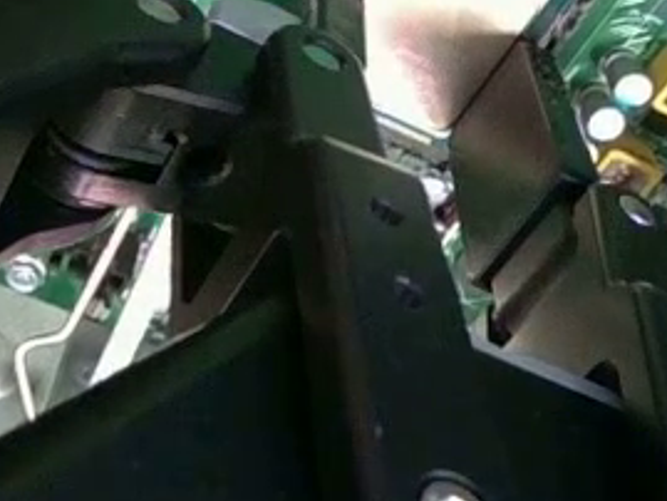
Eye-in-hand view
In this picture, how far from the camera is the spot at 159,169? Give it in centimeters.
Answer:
It's roughly 11.2 centimeters from the lens.
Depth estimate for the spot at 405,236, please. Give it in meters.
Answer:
Estimated at 0.088 meters.
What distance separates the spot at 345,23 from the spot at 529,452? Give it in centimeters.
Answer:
Estimated: 6.3 centimeters.
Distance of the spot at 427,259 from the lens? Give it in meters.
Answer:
Looks like 0.087 meters.
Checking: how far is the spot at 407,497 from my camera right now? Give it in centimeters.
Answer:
6.6 centimeters from the camera.
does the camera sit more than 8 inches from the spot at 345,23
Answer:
No
